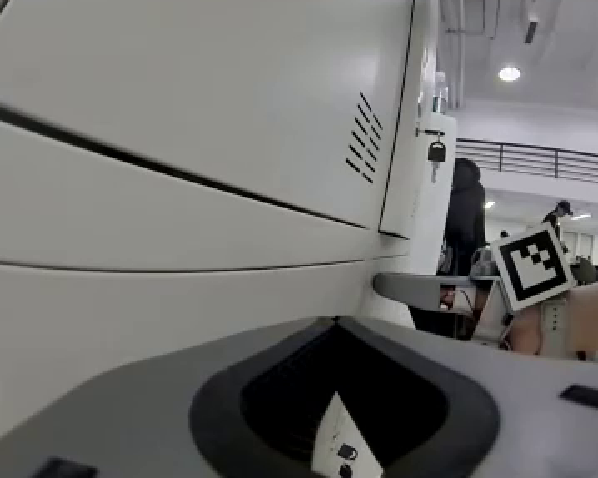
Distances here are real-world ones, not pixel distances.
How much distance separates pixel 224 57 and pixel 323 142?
8.0cm

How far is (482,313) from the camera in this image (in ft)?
0.606

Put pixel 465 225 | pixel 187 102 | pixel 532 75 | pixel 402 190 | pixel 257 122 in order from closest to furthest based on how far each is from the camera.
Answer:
pixel 187 102
pixel 257 122
pixel 402 190
pixel 465 225
pixel 532 75

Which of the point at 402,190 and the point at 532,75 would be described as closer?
the point at 402,190

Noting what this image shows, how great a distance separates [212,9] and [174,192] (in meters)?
0.064

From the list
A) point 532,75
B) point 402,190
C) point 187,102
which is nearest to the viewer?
point 187,102

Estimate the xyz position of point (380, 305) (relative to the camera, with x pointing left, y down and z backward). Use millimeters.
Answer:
(-113, 98, -348)

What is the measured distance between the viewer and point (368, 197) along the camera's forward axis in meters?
0.225

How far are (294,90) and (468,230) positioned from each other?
1.381 metres

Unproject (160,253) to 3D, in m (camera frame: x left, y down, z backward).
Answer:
(0.044, 0.006, -0.078)

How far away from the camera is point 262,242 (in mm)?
117

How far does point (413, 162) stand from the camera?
299 millimetres

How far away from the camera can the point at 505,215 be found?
16.697ft

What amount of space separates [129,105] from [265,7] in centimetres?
7.1

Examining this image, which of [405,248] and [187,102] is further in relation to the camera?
[405,248]

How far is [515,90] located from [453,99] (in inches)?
65.38

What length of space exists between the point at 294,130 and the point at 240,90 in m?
0.038

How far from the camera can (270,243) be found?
0.400ft

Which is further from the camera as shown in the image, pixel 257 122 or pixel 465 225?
pixel 465 225

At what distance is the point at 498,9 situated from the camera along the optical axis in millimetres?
2474

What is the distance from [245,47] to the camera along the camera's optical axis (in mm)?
79

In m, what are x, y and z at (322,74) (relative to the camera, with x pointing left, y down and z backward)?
(-0.011, -0.093, -0.122)

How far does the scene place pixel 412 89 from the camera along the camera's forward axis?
0.851ft
